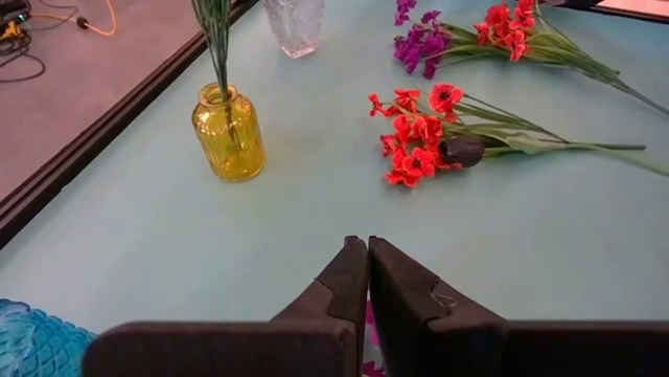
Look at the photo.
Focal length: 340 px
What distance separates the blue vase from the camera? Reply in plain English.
17.9 cm or so.
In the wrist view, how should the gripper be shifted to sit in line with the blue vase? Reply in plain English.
Move the gripper 16.8 cm left and 8.1 cm down.
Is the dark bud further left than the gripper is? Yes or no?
no
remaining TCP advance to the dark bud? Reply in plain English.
25.3 cm forward.
